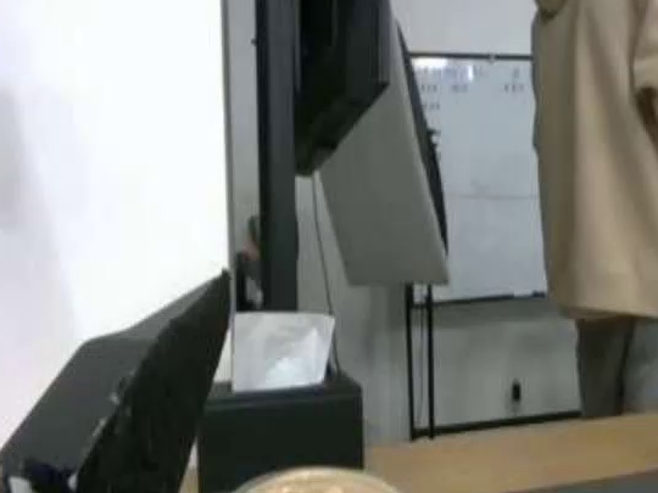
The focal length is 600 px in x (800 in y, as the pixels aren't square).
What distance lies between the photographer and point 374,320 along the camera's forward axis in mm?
3240

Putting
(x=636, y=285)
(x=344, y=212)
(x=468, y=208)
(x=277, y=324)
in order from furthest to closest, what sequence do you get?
(x=468, y=208) > (x=344, y=212) > (x=636, y=285) > (x=277, y=324)

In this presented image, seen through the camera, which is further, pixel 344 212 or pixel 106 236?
pixel 344 212

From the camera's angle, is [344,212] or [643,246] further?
[344,212]

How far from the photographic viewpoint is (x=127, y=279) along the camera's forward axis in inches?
34.30

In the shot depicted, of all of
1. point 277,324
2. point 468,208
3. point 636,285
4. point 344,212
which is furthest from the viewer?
point 468,208

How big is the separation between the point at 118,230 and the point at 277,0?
0.395 metres

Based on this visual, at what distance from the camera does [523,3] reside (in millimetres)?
3127

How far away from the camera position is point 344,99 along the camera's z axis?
920mm

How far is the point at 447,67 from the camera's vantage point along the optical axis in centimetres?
299.3

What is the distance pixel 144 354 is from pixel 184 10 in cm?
83.7

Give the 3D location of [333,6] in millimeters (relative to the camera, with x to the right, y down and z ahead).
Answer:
(11, -272, 930)

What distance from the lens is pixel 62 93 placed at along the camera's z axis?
86.2cm

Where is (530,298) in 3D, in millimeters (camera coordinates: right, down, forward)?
(1088, 208, 3062)

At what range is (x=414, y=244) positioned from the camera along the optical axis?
197.0 cm

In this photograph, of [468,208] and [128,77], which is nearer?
[128,77]

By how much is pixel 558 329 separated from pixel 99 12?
9.282 feet

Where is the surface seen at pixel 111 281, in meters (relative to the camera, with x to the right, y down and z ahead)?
(-0.298, 0.039, 0.869)

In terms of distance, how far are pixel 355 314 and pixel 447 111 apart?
95.2cm

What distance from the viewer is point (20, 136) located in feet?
2.812

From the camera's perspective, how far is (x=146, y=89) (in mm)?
872

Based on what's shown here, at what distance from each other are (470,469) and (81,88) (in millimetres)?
656

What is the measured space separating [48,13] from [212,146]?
9.56 inches
